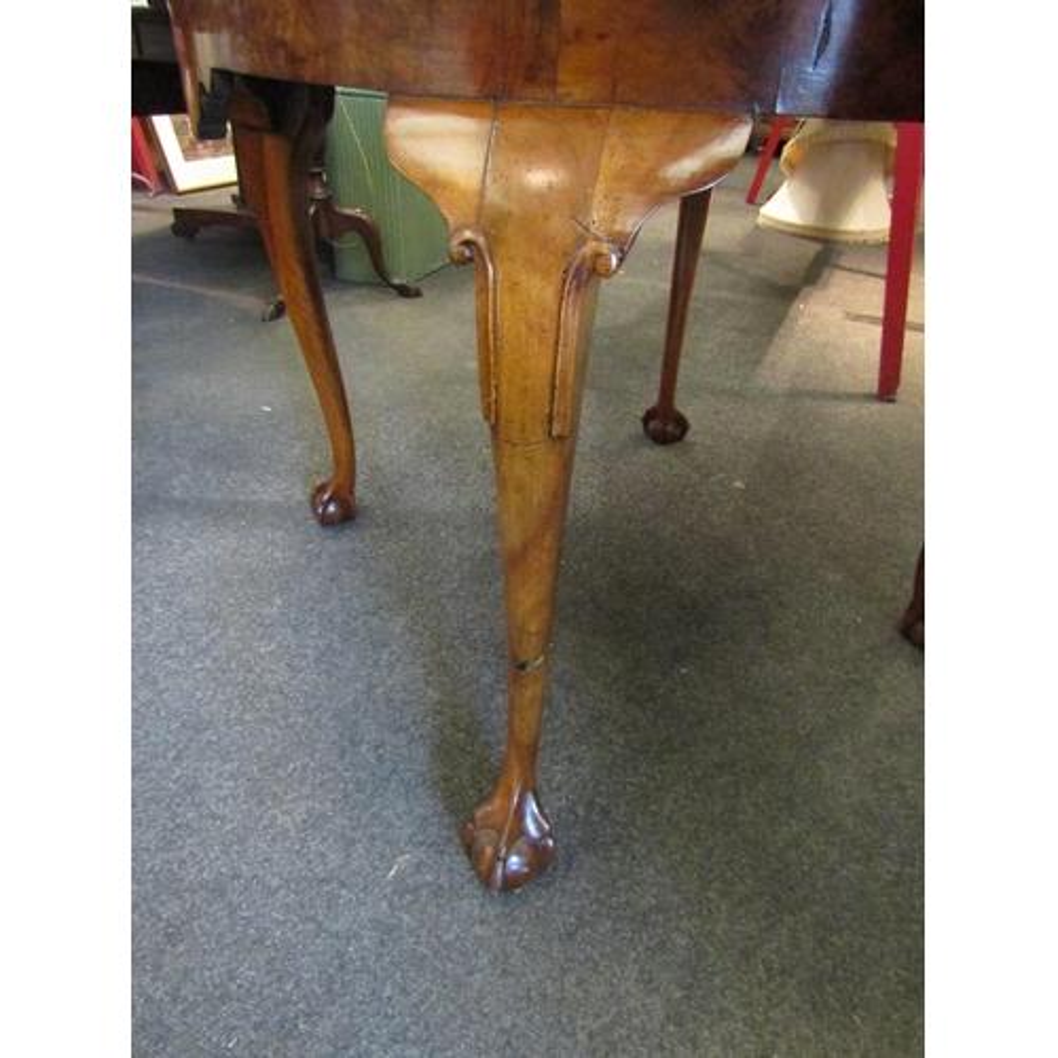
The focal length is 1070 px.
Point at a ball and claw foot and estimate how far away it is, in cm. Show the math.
Location: (508, 843)
Edges: (491, 889), (530, 792)
Size in the image = sqrt((530 - 491)**2 + (889 - 792)**2) = 105 px
Actual size ~ 8.9 cm
Depth = focal length * actual size / size in the image = 1070 * 8.9 / 105 = 90.7 cm
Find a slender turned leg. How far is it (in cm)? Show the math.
Location: (540, 354)
Edges: (502, 887), (559, 113)
Size in the image = sqrt((559 - 502)**2 + (887 - 113)**2) = 776 px
Actual size ~ 51.6 cm
Depth = focal length * actual size / size in the image = 1070 * 51.6 / 776 = 71.1 cm
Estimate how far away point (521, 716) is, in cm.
87.2
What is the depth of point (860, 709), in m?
1.101
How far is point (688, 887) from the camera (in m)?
0.921
